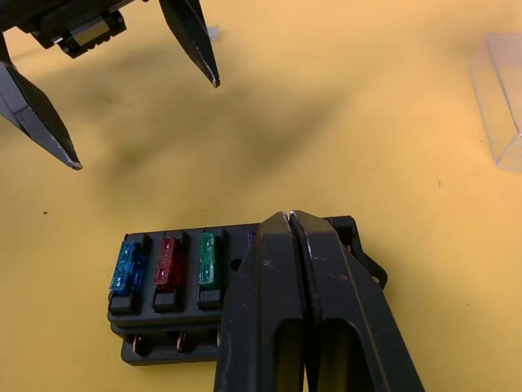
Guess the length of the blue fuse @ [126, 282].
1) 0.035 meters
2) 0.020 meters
2)
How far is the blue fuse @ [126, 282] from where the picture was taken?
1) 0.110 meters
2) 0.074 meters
1)
